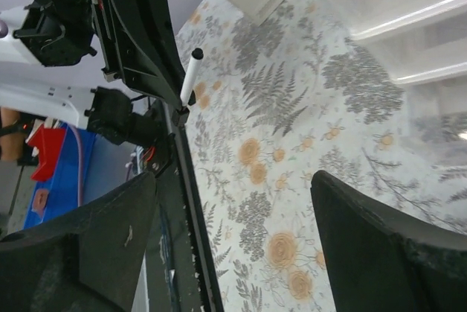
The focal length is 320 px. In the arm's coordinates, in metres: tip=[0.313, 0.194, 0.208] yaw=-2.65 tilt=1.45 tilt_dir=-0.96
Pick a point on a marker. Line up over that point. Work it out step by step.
Marker: at (198, 53)
Where the gripper would land: (405, 242)
Error right in the image ~ -0.055 m
Error up in the image ~ 0.127 m
Image right, in the arm's axes = (cos(yaw), sin(yaw)) = (cos(-2.65), sin(-2.65)) = (-0.882, -0.472)
Image up, in the arm's axes = (-sin(yaw), cos(yaw)) = (0.472, -0.882)
Move = error right * image right + error up * image up = -0.055 * (-0.882, -0.472) + 0.127 * (0.472, -0.882) = (0.108, -0.086) m
New position = tip + move = (0.313, 0.194) + (0.108, -0.086) = (0.421, 0.108) m
Length of the move = sqrt(0.108**2 + (-0.086)**2) = 0.138 m
Lined up already (within 0.02 m)? 0.138 >= 0.02, so no
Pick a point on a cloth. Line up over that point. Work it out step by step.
Cloth: at (298, 112)
Where the gripper would land: (405, 242)
Error right in the image ~ -0.088 m
Error up in the image ~ 0.176 m
Image right, in the arm's axes = (cos(yaw), sin(yaw)) = (cos(-2.65), sin(-2.65)) = (-0.882, -0.472)
Image up, in the arm's axes = (-sin(yaw), cos(yaw)) = (0.472, -0.882)
Move = error right * image right + error up * image up = -0.088 * (-0.882, -0.472) + 0.176 * (0.472, -0.882) = (0.161, -0.114) m
New position = tip + move = (0.313, 0.194) + (0.161, -0.114) = (0.474, 0.080) m
Length of the move = sqrt(0.161**2 + (-0.114)**2) = 0.197 m
Lined up already (within 0.02 m)? 0.197 >= 0.02, so no
